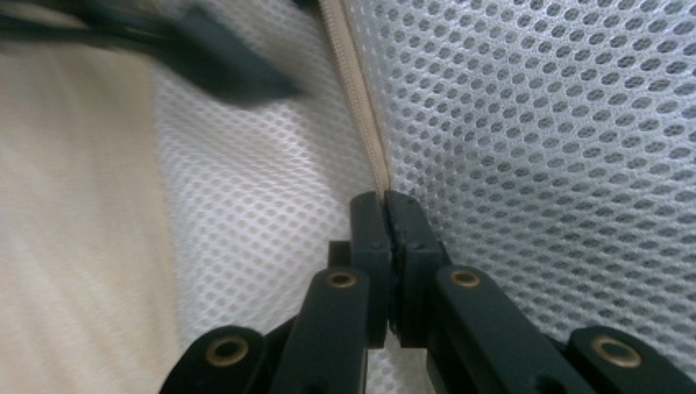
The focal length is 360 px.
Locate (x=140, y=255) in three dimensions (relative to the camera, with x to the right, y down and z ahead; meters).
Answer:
(-0.075, 0.021, 0.129)

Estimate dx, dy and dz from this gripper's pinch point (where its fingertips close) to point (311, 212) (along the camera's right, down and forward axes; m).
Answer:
(-0.021, -0.001, 0.007)

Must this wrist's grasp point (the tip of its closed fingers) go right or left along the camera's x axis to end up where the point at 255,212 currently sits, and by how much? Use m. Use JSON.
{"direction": "left", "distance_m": 0.039}

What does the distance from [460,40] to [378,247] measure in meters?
0.058

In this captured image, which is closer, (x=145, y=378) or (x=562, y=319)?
(x=562, y=319)

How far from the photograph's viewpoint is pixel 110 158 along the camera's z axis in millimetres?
134

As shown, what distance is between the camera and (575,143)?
0.086m

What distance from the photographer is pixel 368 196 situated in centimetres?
10.3

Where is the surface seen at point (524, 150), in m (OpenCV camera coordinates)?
(0.045, -0.012, 0.090)

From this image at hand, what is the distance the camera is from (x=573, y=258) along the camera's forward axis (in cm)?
9.2

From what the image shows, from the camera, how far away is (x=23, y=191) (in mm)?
130

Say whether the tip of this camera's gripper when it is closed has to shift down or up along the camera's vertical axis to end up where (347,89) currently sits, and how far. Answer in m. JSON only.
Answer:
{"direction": "up", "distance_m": 0.039}

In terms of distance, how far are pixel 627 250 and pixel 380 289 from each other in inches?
2.43

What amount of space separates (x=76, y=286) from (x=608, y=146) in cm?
16.9

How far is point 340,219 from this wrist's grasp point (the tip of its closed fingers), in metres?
0.013

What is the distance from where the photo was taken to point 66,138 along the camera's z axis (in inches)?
5.29

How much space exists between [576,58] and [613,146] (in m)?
0.022

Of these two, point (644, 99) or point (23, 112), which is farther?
point (23, 112)

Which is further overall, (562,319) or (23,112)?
(23,112)

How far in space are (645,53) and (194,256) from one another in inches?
5.15

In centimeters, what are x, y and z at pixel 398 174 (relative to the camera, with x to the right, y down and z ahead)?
(1.6, -0.7, 11.2)

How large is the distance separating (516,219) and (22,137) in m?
0.174

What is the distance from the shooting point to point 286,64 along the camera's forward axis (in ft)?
0.397

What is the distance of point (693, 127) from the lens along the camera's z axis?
3.02 inches

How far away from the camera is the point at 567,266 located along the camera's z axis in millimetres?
93
